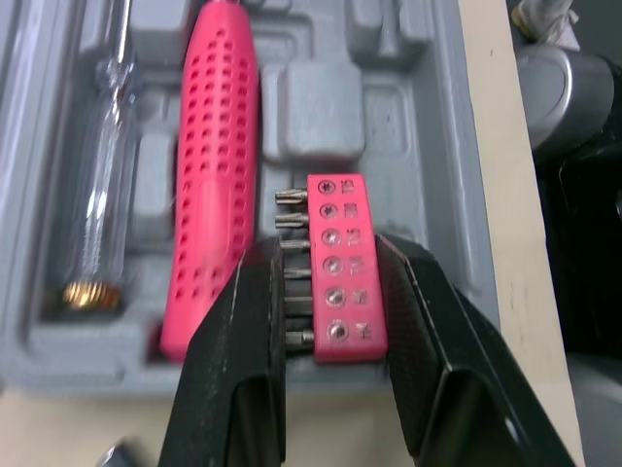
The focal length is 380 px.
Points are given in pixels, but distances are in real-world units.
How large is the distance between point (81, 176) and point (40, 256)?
0.024 metres

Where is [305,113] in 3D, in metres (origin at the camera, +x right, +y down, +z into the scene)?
(-0.002, -0.033, 0.107)

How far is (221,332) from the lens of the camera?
0.208 ft

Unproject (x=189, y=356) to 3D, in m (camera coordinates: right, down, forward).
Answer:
(-0.020, 0.020, 0.062)

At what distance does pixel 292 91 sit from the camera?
0.108 m

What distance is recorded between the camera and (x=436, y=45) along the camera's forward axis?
11.6cm

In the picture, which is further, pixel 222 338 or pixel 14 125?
pixel 14 125

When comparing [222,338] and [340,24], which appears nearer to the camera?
[222,338]

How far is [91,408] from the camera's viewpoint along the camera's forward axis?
0.315 feet

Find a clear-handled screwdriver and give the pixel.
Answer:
[98, 195]

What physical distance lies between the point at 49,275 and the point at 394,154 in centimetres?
9.8

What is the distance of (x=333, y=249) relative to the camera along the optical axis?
0.093 metres

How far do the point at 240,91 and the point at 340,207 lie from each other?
0.145ft

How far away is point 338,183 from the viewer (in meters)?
0.102

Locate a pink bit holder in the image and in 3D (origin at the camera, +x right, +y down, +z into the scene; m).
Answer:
(343,208), at (0.008, -0.006, 0.099)

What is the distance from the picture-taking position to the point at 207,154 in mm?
100

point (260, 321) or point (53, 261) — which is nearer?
point (260, 321)

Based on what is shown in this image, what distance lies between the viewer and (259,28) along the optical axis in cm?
12.2

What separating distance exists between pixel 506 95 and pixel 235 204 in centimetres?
10.1
